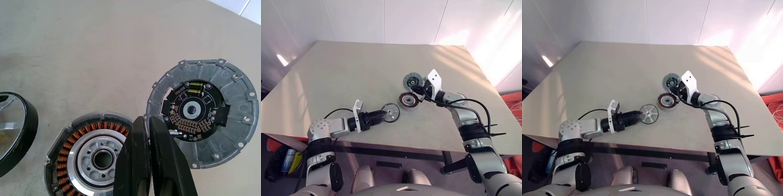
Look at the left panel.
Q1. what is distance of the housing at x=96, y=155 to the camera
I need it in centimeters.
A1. I'd say 14.1 centimeters.

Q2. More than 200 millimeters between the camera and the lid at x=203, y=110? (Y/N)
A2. N.

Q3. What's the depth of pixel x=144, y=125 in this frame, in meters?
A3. Somewhere near 0.087 meters.

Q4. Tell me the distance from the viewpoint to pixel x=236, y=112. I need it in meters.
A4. Estimated at 0.107 meters.

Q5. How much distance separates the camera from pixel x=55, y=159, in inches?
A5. Pixel x=55, y=159 sits about 5.4 inches away.

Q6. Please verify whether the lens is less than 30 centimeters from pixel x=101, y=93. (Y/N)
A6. Y.

